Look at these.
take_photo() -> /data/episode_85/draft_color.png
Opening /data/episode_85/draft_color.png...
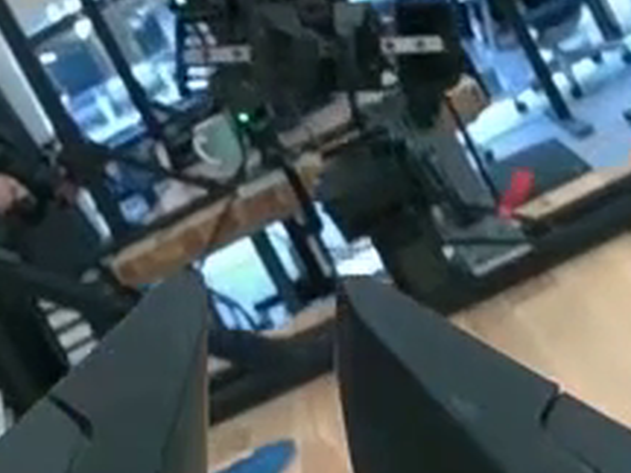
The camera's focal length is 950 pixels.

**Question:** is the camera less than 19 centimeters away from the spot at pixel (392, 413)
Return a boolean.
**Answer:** True

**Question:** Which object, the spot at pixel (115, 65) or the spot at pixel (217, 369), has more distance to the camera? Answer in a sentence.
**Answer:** That would be the spot at pixel (115, 65).

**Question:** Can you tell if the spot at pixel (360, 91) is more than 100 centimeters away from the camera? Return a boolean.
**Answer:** False

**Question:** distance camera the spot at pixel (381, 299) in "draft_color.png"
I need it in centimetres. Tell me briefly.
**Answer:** Somewhere near 10.1 centimeters.

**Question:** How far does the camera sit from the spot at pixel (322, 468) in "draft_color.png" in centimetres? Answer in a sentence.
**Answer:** The depth is 64.3 centimeters.

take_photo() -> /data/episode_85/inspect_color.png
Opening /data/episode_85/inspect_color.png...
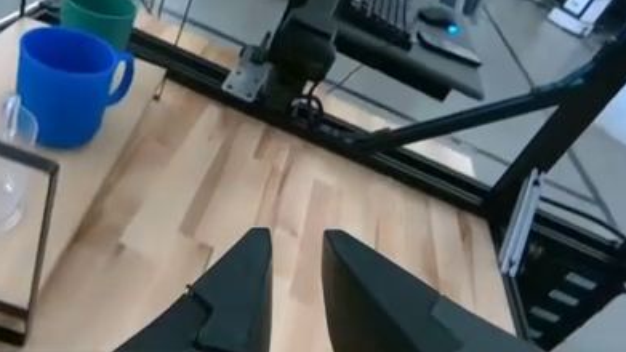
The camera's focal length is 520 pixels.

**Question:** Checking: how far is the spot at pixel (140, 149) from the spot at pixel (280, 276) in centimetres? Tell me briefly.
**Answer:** Around 22.6 centimeters, point to point.

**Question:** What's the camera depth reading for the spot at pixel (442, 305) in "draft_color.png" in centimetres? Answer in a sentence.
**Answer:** Its depth is about 78.2 centimeters.

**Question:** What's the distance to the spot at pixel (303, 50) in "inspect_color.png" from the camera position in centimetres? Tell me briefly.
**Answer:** 69.6 centimeters or so.

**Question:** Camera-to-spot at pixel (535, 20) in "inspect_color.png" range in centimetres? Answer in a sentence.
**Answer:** It's about 495.2 centimeters away.

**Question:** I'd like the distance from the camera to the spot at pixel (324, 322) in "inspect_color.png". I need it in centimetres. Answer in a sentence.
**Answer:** The spot at pixel (324, 322) in "inspect_color.png" sits about 52.3 centimeters away.

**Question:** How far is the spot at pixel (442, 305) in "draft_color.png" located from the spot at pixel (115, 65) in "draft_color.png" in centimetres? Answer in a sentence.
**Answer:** It's about 354.9 centimeters.

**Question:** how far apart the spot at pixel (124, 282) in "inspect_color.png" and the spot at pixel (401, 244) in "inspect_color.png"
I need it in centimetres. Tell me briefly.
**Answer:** About 36.0 centimeters, straight-line.

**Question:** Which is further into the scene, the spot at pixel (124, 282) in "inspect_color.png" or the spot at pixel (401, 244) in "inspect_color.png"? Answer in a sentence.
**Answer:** The spot at pixel (401, 244) in "inspect_color.png" is further.

